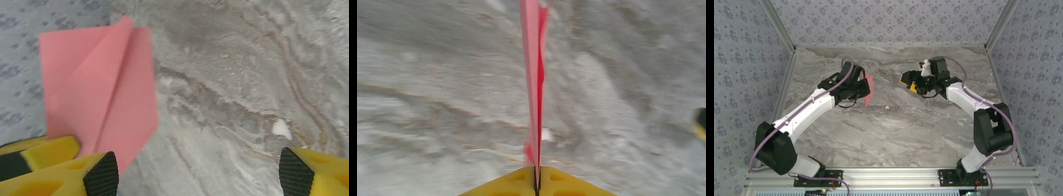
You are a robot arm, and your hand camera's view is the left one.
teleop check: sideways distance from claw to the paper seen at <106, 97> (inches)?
left by 3.1 in

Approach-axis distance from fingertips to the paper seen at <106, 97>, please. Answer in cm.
about 12.2 cm

